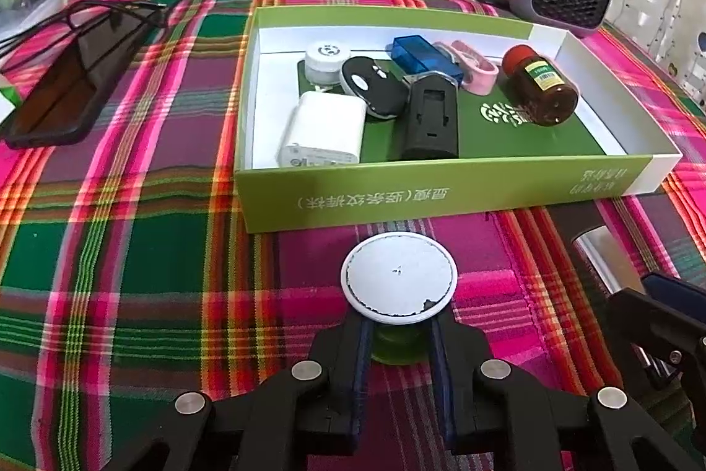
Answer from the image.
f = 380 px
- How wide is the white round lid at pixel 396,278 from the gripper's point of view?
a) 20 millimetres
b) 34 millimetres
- b
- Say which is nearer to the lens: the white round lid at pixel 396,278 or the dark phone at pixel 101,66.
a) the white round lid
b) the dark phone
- a
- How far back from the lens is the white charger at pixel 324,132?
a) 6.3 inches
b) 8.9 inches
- a
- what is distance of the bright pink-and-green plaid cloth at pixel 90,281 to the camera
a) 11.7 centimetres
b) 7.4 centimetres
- a
